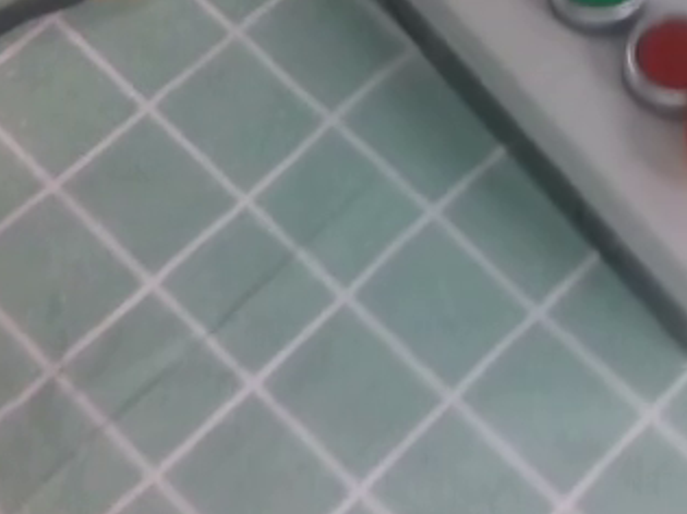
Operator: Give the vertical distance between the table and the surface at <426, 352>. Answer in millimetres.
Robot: 0 millimetres
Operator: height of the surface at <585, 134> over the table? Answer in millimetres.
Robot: 63 millimetres
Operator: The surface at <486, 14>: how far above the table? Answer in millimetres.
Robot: 63 millimetres
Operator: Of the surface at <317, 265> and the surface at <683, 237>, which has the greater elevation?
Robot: The surface at <683, 237>
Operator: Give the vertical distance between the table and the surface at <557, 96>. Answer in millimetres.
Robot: 63 millimetres
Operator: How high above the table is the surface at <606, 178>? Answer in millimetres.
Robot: 62 millimetres
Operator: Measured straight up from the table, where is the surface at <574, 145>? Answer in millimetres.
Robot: 61 millimetres
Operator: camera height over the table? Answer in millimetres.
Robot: 410 millimetres
